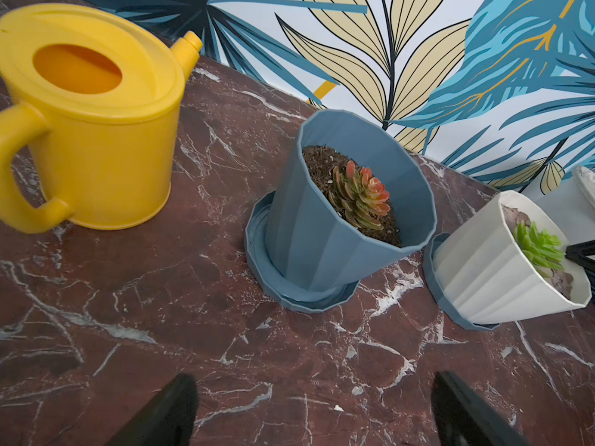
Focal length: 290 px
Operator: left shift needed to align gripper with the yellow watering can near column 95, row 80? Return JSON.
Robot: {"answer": true}
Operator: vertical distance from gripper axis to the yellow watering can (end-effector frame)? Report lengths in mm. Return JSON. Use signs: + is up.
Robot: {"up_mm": 79}
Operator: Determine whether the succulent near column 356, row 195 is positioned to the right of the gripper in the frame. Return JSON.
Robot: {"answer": true}
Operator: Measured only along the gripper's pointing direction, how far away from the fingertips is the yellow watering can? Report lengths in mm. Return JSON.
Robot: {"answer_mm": 145}
